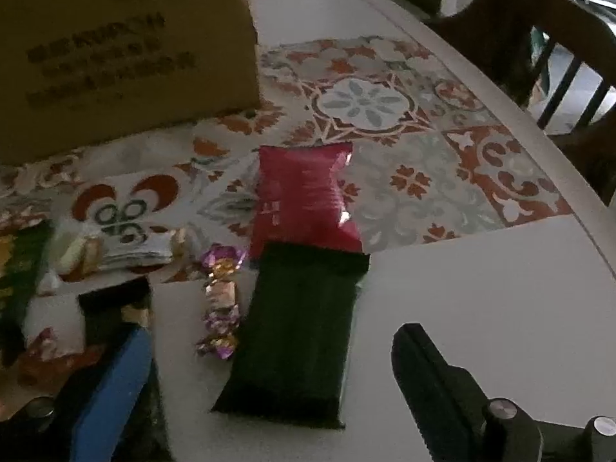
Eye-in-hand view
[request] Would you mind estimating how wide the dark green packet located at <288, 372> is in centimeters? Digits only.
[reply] 4.5
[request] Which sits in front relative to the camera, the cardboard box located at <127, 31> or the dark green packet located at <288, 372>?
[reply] dark green packet
